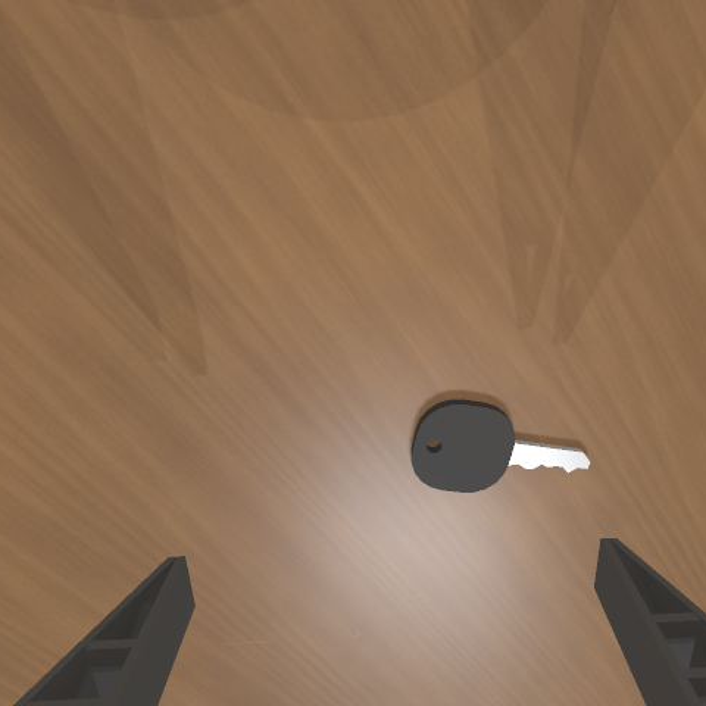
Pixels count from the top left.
What lateral offset separates the key from the gripper's fingertips? Just about 0.9 inches to the right.
In gripper-forward terms, how far away is the key from the tips? Estimated 1.5 inches.
Which of point (394, 397) or point (450, 100) is nearest the gripper's fingertips? Point (394, 397) is the nearer one.
